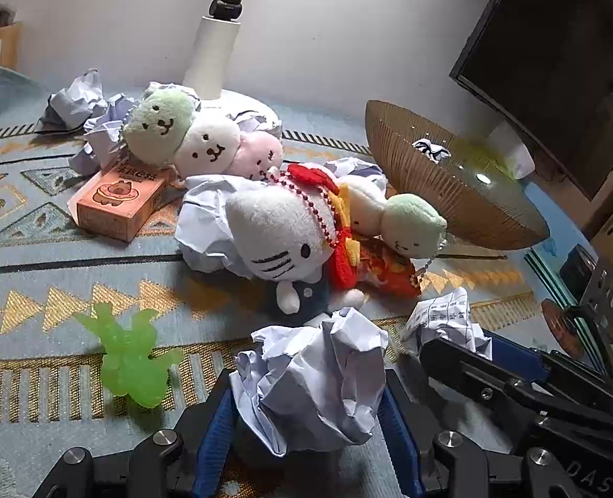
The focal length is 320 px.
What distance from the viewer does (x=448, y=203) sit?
0.871 feet

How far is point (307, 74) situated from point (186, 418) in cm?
47.7

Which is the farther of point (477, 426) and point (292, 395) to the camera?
point (477, 426)

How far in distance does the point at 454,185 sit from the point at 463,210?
27mm

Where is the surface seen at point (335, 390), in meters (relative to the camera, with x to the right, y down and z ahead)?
(0.009, 0.044, 0.094)

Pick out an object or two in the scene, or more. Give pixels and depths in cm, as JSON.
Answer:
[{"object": "crumpled paper ball", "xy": [314, 384], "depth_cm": 9.1}]

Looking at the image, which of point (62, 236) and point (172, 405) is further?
point (62, 236)

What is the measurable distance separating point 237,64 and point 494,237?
0.387 m

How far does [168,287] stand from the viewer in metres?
0.159

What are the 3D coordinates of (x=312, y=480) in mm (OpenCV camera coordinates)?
(3, 97, 110)

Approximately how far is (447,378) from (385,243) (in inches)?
4.18

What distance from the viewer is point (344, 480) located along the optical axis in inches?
4.48

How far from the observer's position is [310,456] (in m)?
0.118

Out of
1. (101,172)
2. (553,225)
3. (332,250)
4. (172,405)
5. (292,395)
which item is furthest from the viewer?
(553,225)

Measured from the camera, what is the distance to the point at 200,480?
5.8 cm

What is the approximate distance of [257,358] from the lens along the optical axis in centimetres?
10.5

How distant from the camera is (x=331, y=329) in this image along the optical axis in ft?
0.316

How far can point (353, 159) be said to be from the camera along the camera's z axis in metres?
0.263
